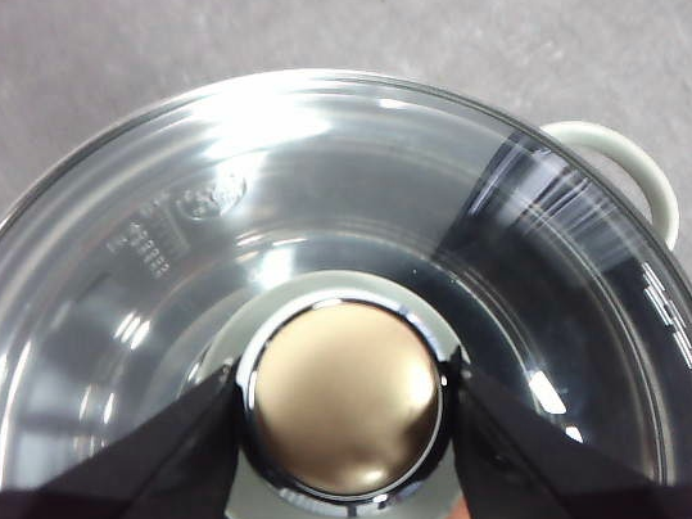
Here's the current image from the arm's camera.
pixel of the pot side handle ... [625, 163]
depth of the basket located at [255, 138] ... Basket not found.
